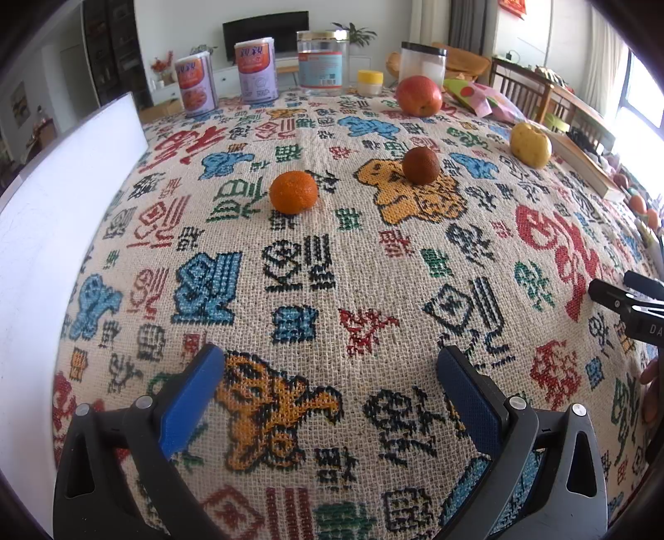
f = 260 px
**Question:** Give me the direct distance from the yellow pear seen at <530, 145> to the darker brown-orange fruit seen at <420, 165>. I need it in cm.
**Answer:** 20.8 cm

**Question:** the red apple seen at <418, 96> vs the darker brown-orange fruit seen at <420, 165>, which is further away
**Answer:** the red apple

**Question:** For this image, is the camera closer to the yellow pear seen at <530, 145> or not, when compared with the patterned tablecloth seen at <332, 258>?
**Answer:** no

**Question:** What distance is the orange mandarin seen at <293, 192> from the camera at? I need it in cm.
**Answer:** 15.4 cm

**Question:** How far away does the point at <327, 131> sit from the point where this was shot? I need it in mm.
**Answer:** 263 mm

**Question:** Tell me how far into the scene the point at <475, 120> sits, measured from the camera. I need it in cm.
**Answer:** 33.0 cm

